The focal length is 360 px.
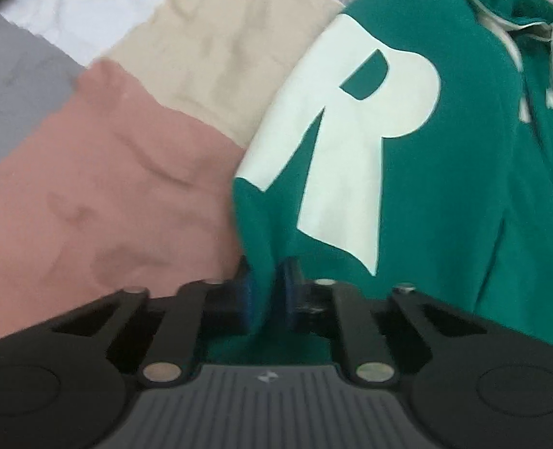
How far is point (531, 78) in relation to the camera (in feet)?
1.30

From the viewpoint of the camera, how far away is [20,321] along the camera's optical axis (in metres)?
0.15

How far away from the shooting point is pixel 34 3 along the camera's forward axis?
0.640 ft

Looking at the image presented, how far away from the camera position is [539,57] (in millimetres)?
402

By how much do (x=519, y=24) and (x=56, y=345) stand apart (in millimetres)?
590

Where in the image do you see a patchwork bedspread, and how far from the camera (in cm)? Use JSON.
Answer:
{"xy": [77, 192], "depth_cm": 18.3}

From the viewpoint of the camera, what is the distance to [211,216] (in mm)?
208

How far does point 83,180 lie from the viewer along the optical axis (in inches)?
7.32

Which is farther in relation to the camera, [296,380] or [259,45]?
[259,45]

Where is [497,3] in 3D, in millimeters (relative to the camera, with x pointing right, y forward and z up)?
(333, 387, 318)

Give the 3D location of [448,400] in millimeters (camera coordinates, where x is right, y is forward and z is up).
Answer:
(30, 53, -32)

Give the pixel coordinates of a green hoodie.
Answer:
(454, 216)

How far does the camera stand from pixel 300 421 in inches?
2.14

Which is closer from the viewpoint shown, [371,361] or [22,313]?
[371,361]

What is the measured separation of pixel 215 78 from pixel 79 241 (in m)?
0.14

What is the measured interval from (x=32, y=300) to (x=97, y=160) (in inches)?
3.56

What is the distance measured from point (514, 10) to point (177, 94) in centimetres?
53.0

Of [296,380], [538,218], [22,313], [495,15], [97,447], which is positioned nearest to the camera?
[97,447]

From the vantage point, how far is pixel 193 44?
242mm
